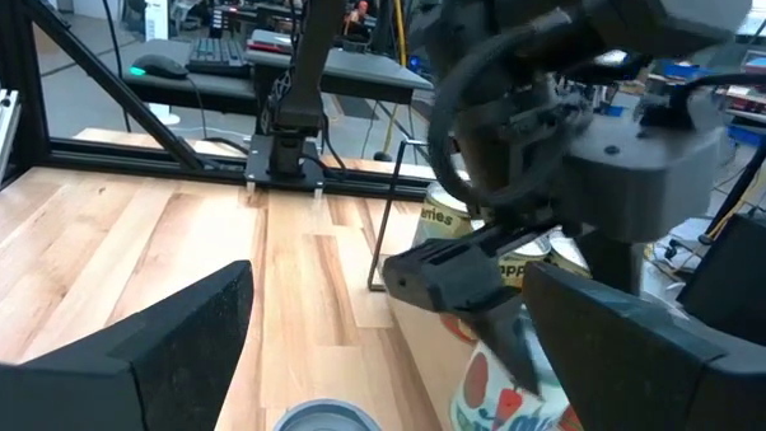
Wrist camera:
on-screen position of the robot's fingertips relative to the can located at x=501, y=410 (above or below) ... above
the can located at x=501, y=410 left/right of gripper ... right
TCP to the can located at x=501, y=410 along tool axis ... 99 millimetres
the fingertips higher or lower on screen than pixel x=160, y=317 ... higher
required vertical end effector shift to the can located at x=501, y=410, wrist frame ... down 155 millimetres
